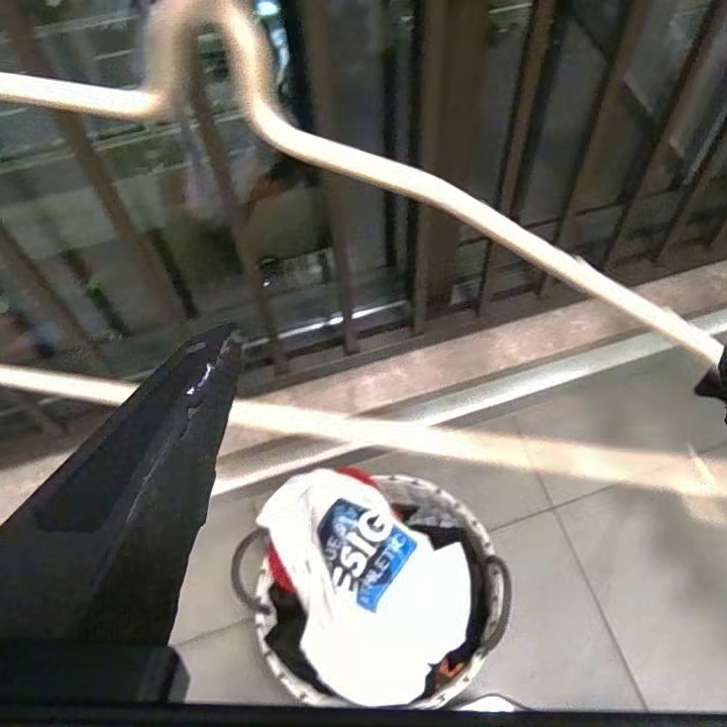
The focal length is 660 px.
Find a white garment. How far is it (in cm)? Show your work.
Location: (381, 587)
Edges: (268, 534), (448, 651)
Span in pixels = √((448 - 268)² + (651 - 534)²) = 215 px
Physical span ≈ 32.9 cm
Depth = focal length × physical span / span in pixels = 660 × 32.9 / 215 = 101.0 cm
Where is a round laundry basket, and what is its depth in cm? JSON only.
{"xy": [408, 491], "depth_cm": 113.3}
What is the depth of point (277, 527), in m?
1.04
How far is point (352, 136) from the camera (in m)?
0.83
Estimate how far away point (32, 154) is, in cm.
67.6
